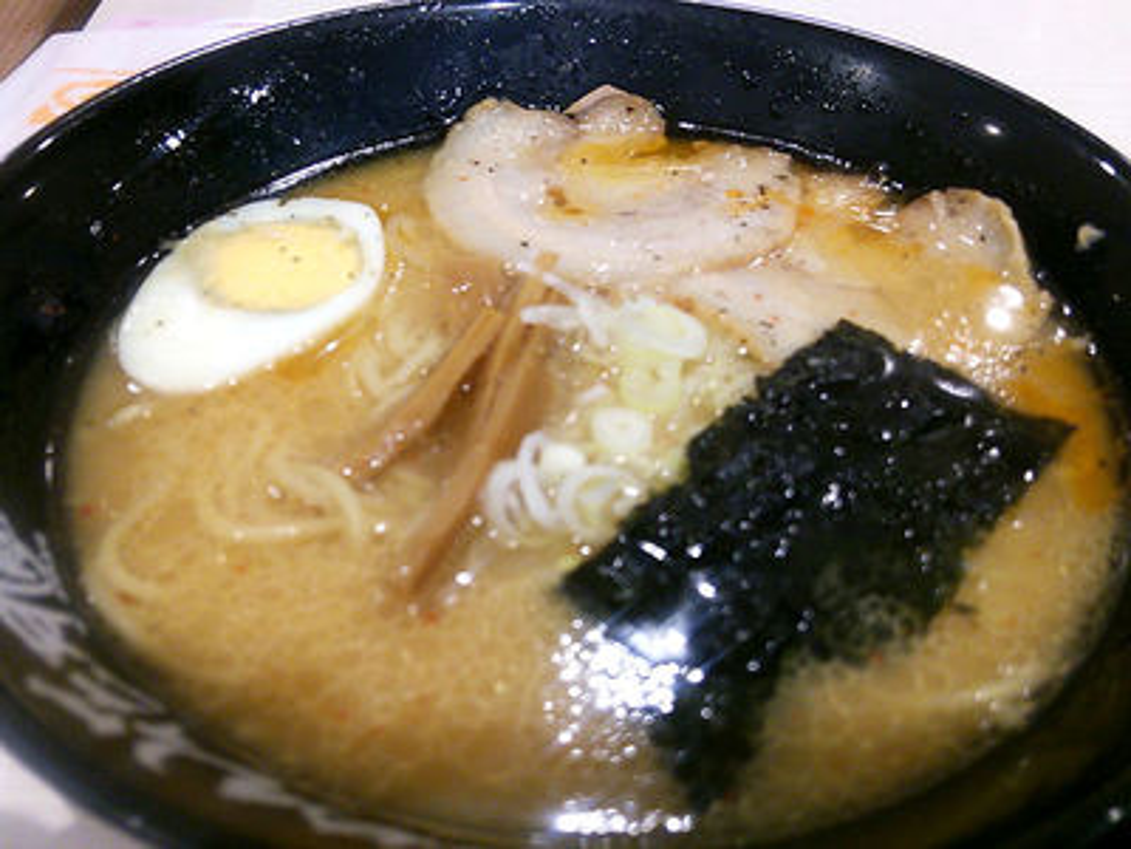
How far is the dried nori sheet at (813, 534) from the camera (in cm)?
15.1
